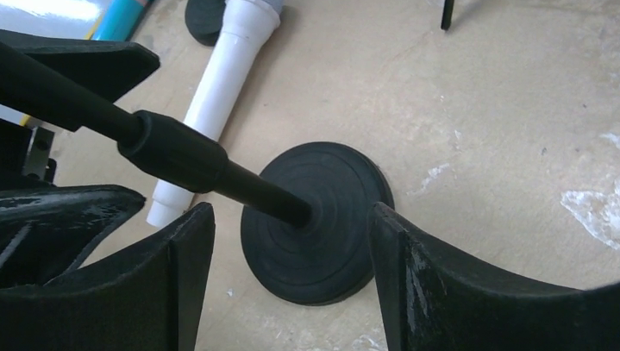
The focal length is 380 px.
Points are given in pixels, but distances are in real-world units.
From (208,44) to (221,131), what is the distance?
0.119 m

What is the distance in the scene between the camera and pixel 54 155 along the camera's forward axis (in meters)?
0.470

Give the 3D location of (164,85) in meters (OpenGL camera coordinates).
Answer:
(-0.159, 0.097, -0.399)

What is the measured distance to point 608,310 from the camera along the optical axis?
0.042 m

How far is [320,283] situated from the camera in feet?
0.745

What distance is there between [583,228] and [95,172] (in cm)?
43.7

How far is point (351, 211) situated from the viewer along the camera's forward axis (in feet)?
0.755

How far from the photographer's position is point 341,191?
238 mm

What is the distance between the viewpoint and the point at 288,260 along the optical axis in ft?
0.789

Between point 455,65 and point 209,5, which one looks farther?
point 209,5

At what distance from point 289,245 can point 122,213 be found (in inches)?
5.21

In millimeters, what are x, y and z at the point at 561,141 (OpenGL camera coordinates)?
(134, 18, -202)

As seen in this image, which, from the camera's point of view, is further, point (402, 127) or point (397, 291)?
point (402, 127)

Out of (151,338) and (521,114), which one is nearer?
(151,338)

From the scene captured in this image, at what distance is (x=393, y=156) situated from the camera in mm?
245

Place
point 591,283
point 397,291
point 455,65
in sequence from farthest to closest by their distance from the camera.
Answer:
point 455,65
point 591,283
point 397,291

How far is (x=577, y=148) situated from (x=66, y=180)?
0.492 meters

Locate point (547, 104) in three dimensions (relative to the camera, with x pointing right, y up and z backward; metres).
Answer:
(0.132, 0.039, -0.212)

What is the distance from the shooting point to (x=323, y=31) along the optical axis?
311mm

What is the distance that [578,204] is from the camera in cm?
19.0

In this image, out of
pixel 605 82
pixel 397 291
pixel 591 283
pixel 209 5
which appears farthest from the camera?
pixel 209 5

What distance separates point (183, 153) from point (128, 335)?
0.085 m

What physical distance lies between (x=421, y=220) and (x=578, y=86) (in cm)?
11.1
